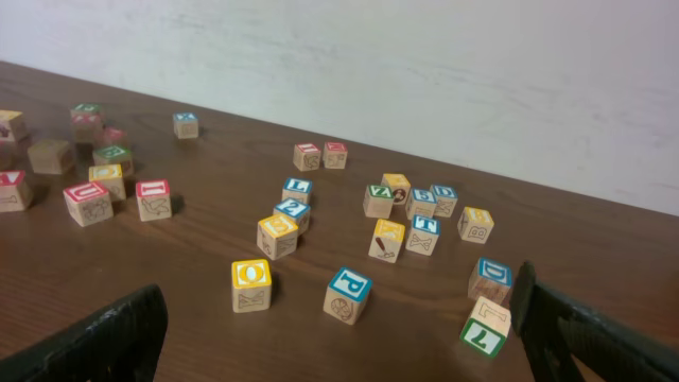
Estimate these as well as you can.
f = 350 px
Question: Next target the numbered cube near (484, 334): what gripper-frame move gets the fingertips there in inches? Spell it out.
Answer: right five inches; down six inches; forward five inches

